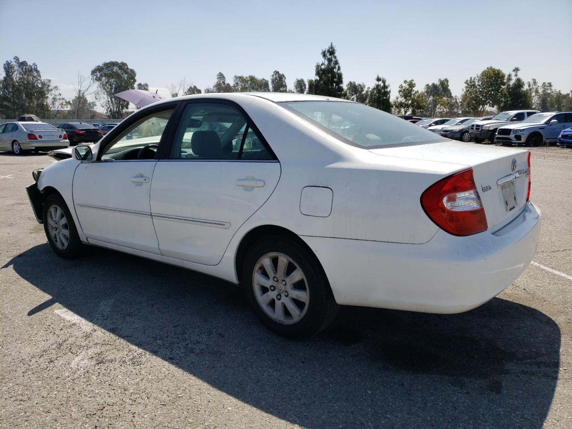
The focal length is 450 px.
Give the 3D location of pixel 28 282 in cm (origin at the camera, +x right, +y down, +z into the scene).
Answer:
(-243, 64, 425)

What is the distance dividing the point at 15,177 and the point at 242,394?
1173cm

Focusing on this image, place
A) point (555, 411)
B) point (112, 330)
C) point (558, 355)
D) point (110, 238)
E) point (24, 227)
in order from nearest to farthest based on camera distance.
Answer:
point (555, 411), point (558, 355), point (112, 330), point (110, 238), point (24, 227)

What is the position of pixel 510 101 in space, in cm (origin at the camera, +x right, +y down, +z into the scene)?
(3439, -1735, 6900)

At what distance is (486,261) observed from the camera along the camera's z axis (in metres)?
2.43

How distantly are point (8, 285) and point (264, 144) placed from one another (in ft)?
9.51

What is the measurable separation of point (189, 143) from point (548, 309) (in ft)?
10.2

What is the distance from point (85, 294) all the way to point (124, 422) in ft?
6.36

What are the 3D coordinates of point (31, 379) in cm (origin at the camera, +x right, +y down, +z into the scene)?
(-151, 98, 267)

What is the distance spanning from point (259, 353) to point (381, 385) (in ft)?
2.69

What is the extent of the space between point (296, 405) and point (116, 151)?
10.6 ft

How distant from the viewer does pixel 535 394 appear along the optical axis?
2408 mm

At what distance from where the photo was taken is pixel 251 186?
3033mm

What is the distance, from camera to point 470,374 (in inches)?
103

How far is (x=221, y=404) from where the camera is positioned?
2.42 meters

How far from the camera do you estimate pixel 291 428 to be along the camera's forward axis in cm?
222

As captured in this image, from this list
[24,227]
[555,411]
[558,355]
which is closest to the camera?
[555,411]

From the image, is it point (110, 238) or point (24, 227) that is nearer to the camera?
point (110, 238)

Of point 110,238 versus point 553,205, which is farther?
point 553,205

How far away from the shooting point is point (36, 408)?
7.88 feet

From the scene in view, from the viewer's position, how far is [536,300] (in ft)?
12.0

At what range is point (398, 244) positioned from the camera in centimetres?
250

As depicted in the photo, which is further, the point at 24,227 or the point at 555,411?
the point at 24,227
